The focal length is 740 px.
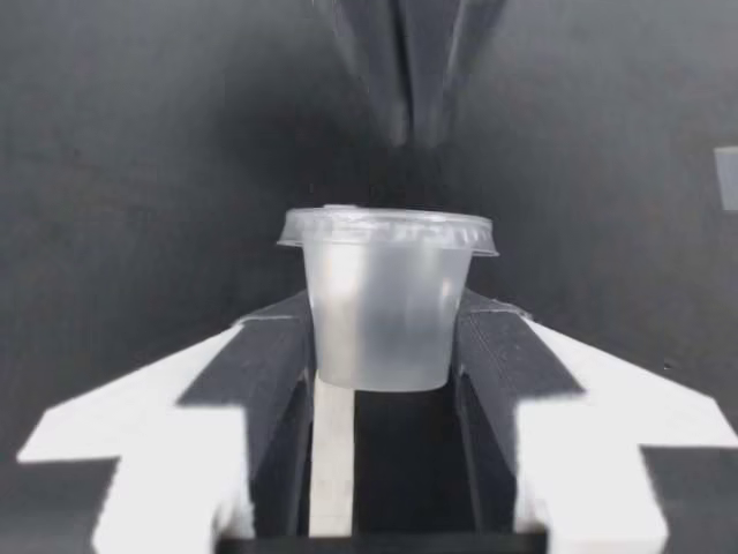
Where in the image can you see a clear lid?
(388, 229)

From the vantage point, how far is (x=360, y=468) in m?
0.163

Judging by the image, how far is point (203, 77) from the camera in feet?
0.630

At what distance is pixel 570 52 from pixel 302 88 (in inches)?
2.85

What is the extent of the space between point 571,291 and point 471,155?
0.043m

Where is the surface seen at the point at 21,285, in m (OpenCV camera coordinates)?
(-0.088, 0.003, 0.174)

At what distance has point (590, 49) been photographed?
19.9cm

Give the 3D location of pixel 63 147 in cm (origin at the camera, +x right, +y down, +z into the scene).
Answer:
(-8.3, -3.2, 18.5)

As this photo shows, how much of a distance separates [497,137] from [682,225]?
5.1 centimetres

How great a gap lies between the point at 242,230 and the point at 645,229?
0.100m

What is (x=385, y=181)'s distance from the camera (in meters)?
0.185

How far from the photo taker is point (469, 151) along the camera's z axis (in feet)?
0.617

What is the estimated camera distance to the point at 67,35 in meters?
0.195

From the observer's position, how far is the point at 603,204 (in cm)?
18.5

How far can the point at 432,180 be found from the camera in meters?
0.185
